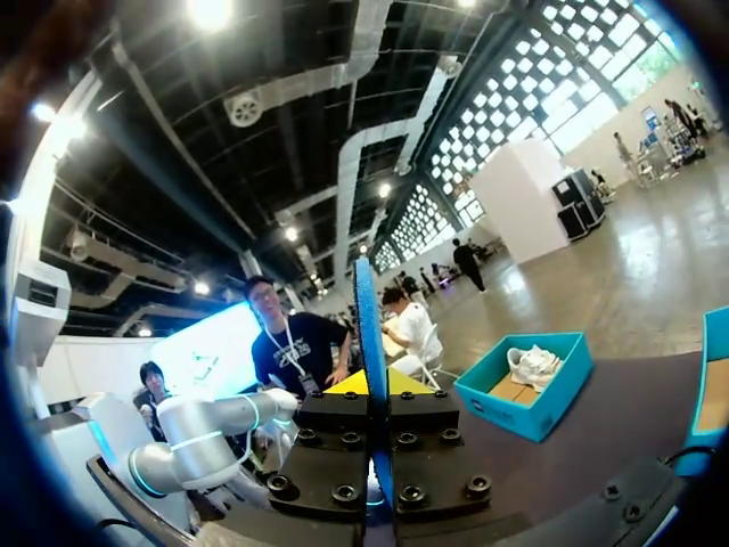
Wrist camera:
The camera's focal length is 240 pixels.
please estimate depth for point <324, 334>
A) 1.3 m
B) 0.5 m
C) 0.8 m
A
please estimate depth for point <510, 462>
A) 0.4 m
B) 0.8 m
C) 0.6 m
D) 0.3 m
A
please estimate depth for point <449, 194>
A) 3.4 m
B) 7.4 m
B
please estimate depth for point <466, 124>
A) 27.3 m
B) 3.0 m
C) 6.3 m
D) 13.1 m
C
